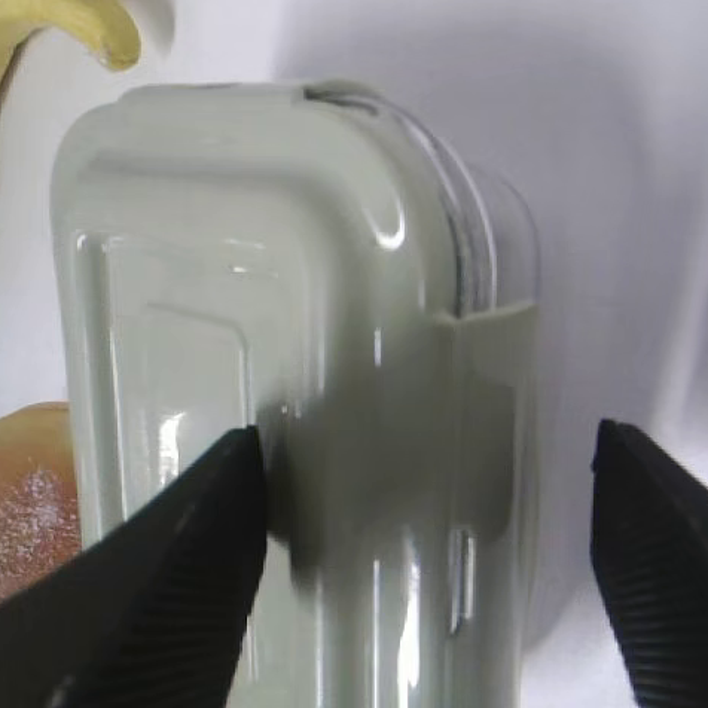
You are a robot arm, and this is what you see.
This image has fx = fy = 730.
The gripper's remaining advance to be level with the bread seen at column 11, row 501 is 2.9 inches.
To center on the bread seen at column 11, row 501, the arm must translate left.
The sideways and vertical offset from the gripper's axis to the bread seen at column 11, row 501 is 4.6 inches left and 2.3 inches down.
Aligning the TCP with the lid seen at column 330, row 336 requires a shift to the left.
